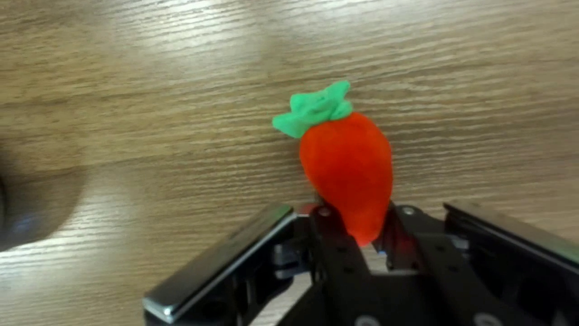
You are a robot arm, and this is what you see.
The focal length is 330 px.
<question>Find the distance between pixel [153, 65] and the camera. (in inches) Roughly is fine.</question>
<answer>7</answer>
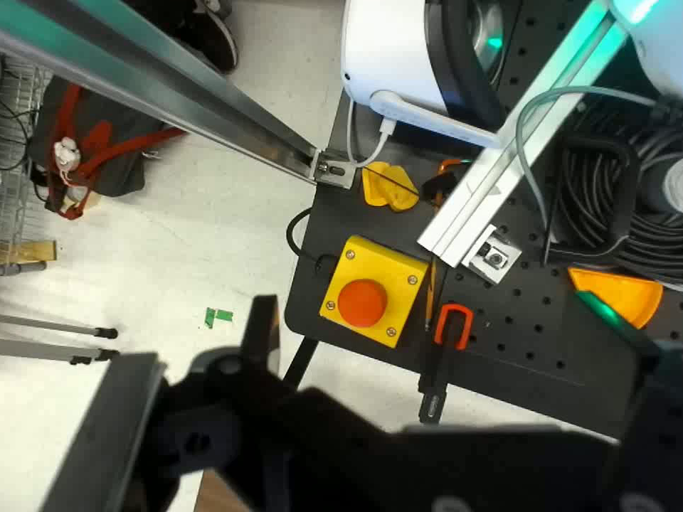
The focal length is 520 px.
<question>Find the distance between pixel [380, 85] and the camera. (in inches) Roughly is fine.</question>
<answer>15</answer>
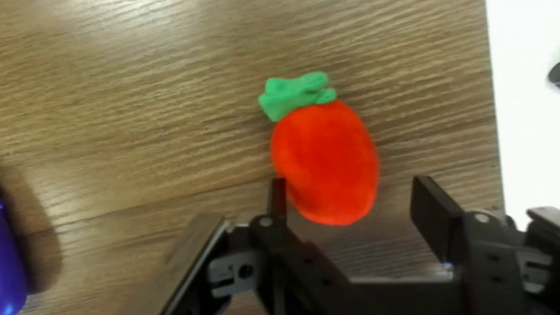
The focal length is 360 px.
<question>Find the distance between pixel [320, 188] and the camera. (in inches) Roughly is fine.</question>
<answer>7</answer>
